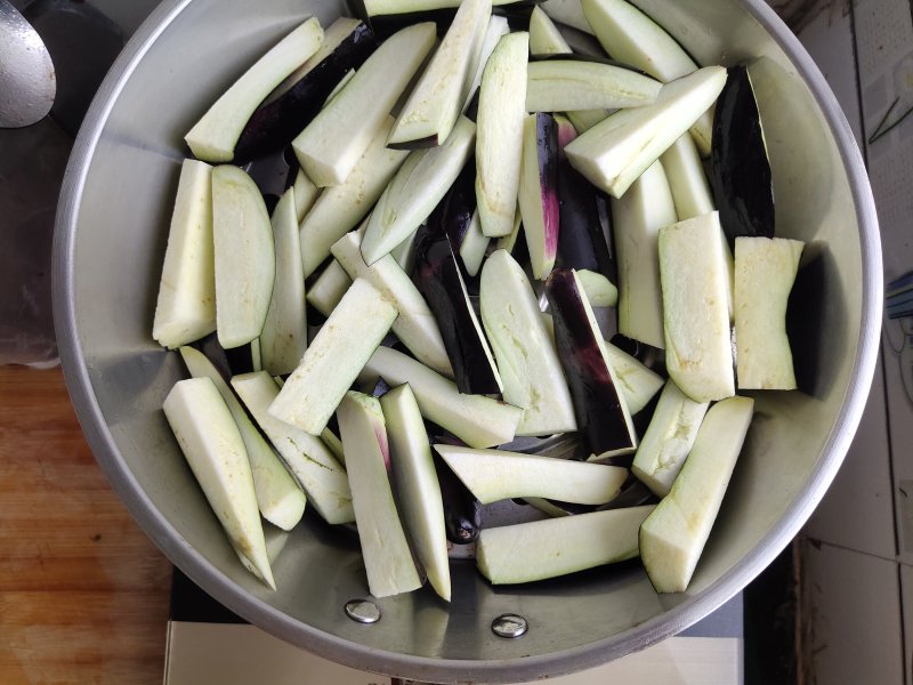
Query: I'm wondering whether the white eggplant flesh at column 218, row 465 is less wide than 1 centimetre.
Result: No
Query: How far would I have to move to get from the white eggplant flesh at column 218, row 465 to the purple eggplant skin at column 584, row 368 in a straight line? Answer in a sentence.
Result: The vector from the white eggplant flesh at column 218, row 465 to the purple eggplant skin at column 584, row 368 has a length of 14.1 centimetres.
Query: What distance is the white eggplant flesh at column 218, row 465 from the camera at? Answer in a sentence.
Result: The distance from the camera to the white eggplant flesh at column 218, row 465 is 36.4 centimetres.
